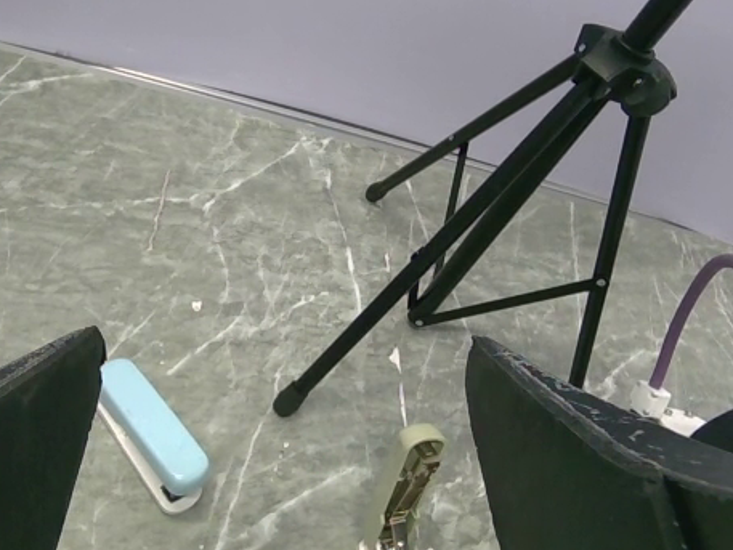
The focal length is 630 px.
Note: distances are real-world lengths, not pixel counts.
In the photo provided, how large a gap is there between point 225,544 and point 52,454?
318 mm

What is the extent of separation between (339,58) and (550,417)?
640mm

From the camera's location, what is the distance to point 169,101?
0.65 m

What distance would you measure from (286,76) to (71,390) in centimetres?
61.9

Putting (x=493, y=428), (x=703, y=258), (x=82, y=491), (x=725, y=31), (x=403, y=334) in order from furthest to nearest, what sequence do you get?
1. (x=703, y=258)
2. (x=725, y=31)
3. (x=403, y=334)
4. (x=82, y=491)
5. (x=493, y=428)

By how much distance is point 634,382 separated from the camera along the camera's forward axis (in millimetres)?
655

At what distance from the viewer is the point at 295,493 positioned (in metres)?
0.44

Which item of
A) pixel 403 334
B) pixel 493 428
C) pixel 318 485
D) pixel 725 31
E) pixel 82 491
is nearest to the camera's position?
pixel 493 428

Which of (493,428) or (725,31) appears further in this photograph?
(725,31)

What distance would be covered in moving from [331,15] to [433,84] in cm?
14.3

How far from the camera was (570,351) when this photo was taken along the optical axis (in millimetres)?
647

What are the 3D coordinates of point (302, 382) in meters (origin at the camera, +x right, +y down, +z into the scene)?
(-0.048, 0.079, 0.461)

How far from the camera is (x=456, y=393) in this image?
21.91 inches

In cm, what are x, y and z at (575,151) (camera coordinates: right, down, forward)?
(25.6, -15.3, 80.2)

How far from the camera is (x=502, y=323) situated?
2.088 feet

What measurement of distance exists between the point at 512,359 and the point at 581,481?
3.9 centimetres

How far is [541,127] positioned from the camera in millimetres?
389

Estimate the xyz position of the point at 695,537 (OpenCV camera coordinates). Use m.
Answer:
(0.032, 0.026, 0.064)

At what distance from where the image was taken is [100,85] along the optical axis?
624 millimetres

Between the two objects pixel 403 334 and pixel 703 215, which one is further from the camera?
pixel 703 215

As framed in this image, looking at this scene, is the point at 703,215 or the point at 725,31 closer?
the point at 725,31

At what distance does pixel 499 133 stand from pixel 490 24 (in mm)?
148

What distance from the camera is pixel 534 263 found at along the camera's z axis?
71.6 centimetres
